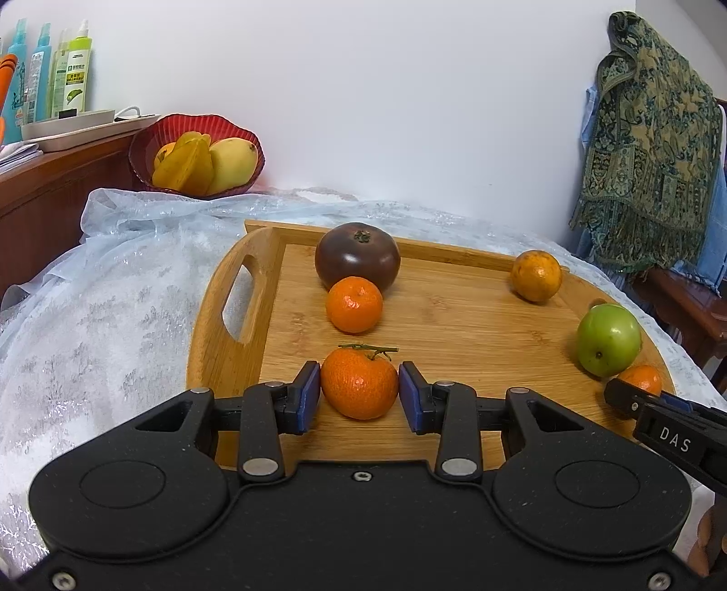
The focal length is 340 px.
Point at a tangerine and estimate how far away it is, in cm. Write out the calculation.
Pixel: (354, 302)
Edges: (326, 299), (382, 310)
Span in pixels = √((382 − 326)² + (310 − 299)²) = 57 px
Physical span ≈ 3.6 cm
Depth = focal length × physical span / span in pixels = 340 × 3.6 / 57 = 21.5 cm
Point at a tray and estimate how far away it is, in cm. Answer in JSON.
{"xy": [455, 318], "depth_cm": 26.1}
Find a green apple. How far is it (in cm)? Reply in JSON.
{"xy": [609, 333], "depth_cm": 19.7}
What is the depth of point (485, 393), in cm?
19.5
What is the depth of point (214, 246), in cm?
30.7
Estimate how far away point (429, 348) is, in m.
0.224
